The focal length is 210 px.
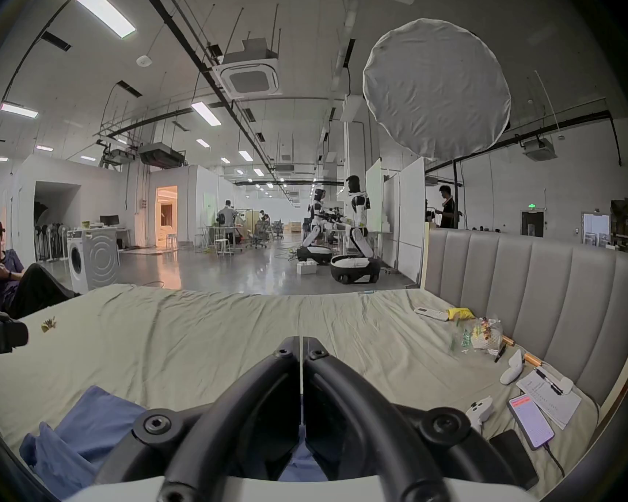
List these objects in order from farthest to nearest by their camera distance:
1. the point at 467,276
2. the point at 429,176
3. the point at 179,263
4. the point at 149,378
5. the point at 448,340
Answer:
1. the point at 429,176
2. the point at 179,263
3. the point at 467,276
4. the point at 448,340
5. the point at 149,378

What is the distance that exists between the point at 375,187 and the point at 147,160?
7.11 m

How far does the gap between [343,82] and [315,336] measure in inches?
203.74

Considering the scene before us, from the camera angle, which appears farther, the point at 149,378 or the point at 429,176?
the point at 429,176

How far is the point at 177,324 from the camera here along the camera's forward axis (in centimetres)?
61.7

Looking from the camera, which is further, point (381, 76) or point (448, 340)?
point (381, 76)

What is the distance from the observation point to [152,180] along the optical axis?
5.87 meters

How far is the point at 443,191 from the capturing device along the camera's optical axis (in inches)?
141.17

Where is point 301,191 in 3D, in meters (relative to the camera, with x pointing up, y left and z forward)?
(2.175, 0.441, 7.360)

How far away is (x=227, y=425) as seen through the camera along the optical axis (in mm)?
43

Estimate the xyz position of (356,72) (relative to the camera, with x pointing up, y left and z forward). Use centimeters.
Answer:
(365.2, -92.2, 317.8)

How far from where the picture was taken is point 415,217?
270.9 cm

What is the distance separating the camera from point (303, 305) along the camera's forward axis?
2.944ft

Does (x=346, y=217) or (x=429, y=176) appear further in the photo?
(x=429, y=176)

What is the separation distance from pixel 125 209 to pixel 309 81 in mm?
7295

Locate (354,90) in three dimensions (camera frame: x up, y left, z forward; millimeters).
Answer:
(3434, -926, 3531)

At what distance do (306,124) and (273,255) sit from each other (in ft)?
15.92

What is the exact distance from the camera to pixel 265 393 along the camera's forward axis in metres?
0.06

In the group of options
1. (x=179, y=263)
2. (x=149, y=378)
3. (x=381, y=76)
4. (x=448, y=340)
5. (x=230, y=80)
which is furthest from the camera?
(x=179, y=263)

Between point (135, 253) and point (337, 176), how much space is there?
24.525 ft

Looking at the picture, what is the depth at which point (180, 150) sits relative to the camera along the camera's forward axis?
586.4 cm

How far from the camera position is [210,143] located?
6.62m

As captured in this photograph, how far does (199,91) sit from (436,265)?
5.80m
